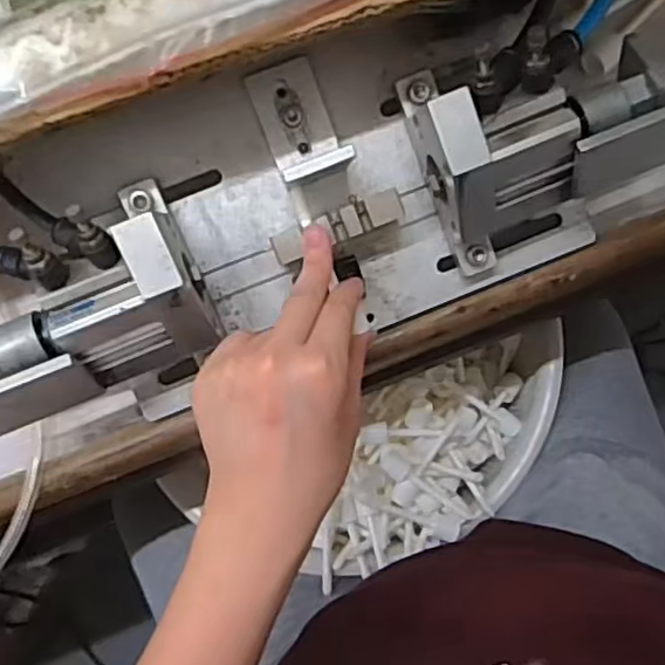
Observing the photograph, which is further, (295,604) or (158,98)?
(295,604)

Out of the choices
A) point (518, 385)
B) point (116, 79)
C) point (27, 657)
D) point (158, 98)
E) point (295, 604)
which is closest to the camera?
point (116, 79)

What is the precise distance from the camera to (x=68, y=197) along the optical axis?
0.427 metres

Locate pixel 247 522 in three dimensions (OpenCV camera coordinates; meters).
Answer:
(-0.037, 0.084, 0.321)

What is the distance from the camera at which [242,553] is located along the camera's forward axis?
0.320m

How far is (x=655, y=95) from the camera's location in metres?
0.378

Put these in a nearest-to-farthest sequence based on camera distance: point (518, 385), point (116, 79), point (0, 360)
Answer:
point (116, 79) → point (0, 360) → point (518, 385)

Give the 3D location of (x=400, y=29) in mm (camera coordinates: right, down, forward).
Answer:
(37, -159, 405)

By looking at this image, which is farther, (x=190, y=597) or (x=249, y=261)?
(x=249, y=261)

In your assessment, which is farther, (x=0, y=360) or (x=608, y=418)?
(x=608, y=418)

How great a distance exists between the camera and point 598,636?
28.7 cm

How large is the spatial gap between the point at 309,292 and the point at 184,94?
0.454ft

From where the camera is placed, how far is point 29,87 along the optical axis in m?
0.322

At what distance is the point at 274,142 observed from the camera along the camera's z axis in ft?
1.343

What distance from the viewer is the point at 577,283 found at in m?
0.440

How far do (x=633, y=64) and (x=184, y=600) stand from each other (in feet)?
1.168

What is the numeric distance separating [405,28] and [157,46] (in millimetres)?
148

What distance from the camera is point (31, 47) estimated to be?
322 mm

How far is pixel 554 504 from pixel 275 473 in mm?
306

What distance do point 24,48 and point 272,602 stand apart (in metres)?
0.255

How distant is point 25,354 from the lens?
37.6cm

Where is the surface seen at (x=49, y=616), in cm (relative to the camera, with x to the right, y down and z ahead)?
(-42.6, 42.9, 111.2)

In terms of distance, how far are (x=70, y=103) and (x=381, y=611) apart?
1.071 ft
